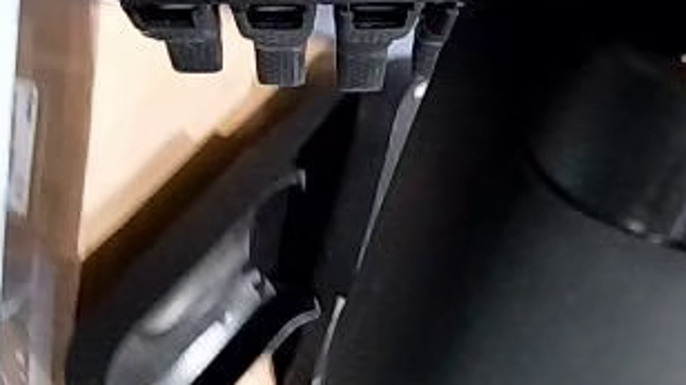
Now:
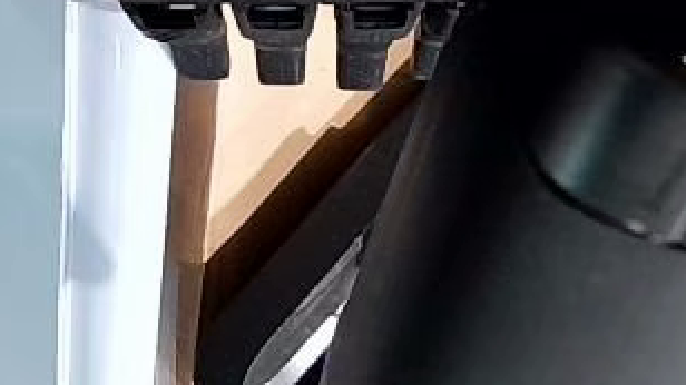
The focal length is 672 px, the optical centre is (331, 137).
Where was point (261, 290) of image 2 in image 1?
[140, 290]
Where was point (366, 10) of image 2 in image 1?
on the gripper
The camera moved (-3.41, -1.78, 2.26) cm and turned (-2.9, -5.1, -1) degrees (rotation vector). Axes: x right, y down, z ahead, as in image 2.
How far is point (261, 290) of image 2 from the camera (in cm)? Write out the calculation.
Match in image 1: (140, 290)
Lens distortion: small
With the camera's turn undone = (140, 290) rotated by (2.9, 5.1, 1) degrees = (203, 249)
Shift in x = 203 - 261 = -58 px
Pixels from centre = 203 - 331 = -128 px
Depth = (focal length · move right - pixels from centre · move ahead) / shift = (672 · (-3.41) - (-128) · 2.26) / (-58) = (-2291.52 - (-289.28)) / (-58) = -2002.24 / (-58) = 34.5 cm
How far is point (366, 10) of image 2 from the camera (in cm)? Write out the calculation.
Match in image 1: it moves with the camera, so can't triangulate
Depth ≈ 14.0 cm
